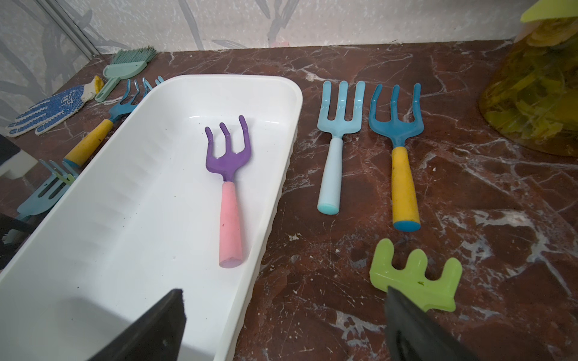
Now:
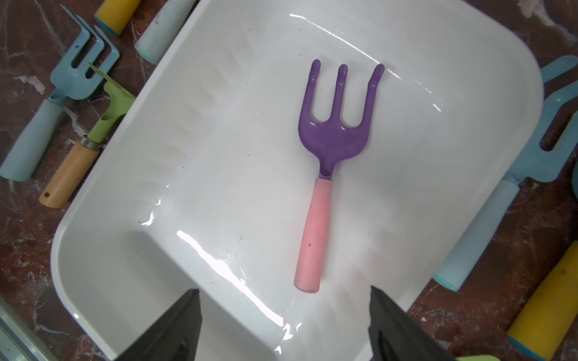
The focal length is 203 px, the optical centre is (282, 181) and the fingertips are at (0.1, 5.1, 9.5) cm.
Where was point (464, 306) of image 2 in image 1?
[359, 225]
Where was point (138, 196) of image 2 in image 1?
[76, 259]
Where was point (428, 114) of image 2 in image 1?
[281, 130]
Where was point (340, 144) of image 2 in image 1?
[235, 162]
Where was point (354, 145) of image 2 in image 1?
[243, 159]
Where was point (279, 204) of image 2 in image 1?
[202, 216]
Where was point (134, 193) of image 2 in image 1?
[71, 257]
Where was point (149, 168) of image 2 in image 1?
[88, 233]
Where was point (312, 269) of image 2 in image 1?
[230, 242]
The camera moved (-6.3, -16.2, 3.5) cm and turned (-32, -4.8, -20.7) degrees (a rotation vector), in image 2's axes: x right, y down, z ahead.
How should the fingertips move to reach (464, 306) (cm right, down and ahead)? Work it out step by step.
In image 1: (359, 225)
Lens distortion: small
Without the rotation = (359, 225) rotated by (32, 4.8, 20.7) degrees = (379, 140)
Shift in y = 140 - 306 = -166 px
Pixels from centre = 140 - 181 = -41 px
Depth = (focal length * move down - pixels from centre * move ahead) / shift = (203 * (-16.2) - (-41) * 3.5) / (-166) = (-3288.6 - (-143.5)) / (-166) = -3145.1 / (-166) = 18.9 cm
Right of the camera: about 17.0 cm
Down from the camera: about 10.8 cm
Offset = (right, down, depth) - fingertips = (17.0, 10.8, 18.9) - (0.1, 5.1, 9.5) = (16.9, 5.7, 9.4) cm
Between the fingers? no
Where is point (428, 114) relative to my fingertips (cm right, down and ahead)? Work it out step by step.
In image 1: (281, 130)
Lens distortion: small
Without the rotation = (281, 130) rotated by (32, 4.8, 20.7) degrees = (353, -19)
Shift in y = -19 - 114 = -133 px
Pixels from centre = -19 - 181 = -200 px
Depth = (focal length * move down - pixels from centre * move ahead) / shift = (203 * (-16.2) - (-200) * 3.5) / (-133) = (-3288.6 - (-700)) / (-133) = -2588.6 / (-133) = 19.5 cm
Right of the camera: about 14.1 cm
Down from the camera: about -6.1 cm
Offset = (right, down, depth) - fingertips = (14.1, -6.1, 19.5) - (0.1, 5.1, 9.5) = (14.0, -11.2, 10.0) cm
Between the fingers? no
